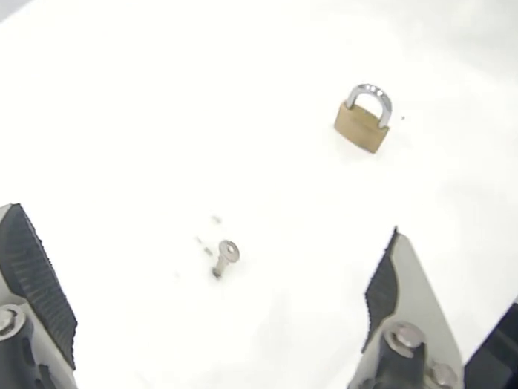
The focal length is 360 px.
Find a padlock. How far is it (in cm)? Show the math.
Location: (364, 121)
Edges: (342, 102), (389, 128)
Size in the image = √((389 − 342)² + (128 − 102)²) = 54 px
Actual size ≈ 4.3 cm
Depth = focal length × actual size ÷ size in the image = 360 × 4.3 ÷ 54 = 28.7 cm
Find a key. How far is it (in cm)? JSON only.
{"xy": [223, 256], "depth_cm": 28.9}
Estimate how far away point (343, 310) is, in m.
0.27
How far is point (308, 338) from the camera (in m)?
0.27
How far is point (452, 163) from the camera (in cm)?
30.3
